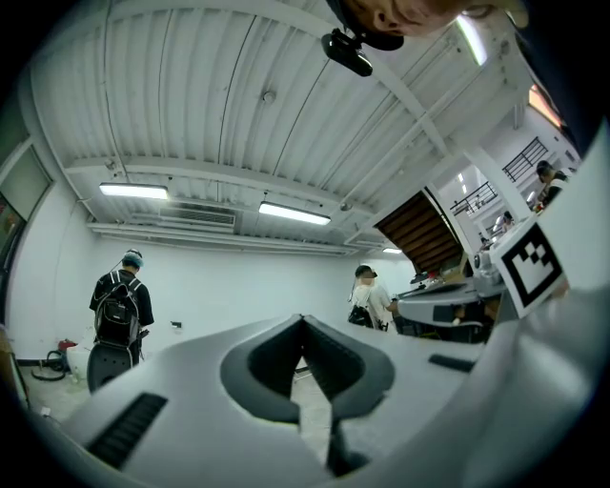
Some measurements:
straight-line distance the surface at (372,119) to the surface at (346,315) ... 370.2cm
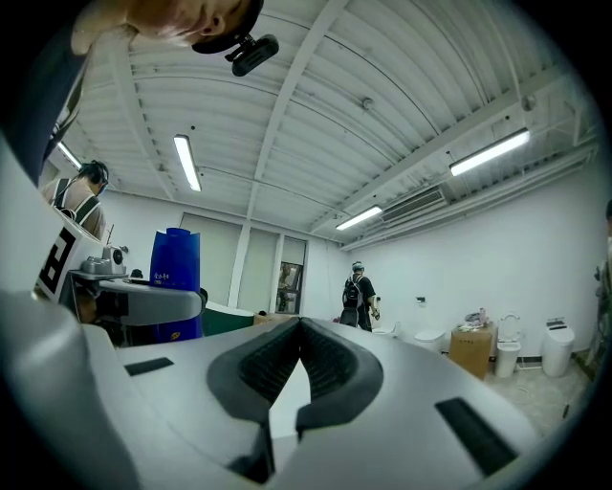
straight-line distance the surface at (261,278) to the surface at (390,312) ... 311.2cm
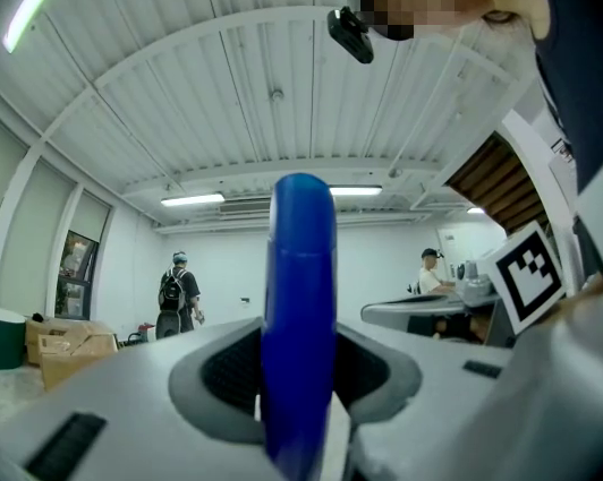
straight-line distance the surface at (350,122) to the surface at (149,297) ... 461.9cm
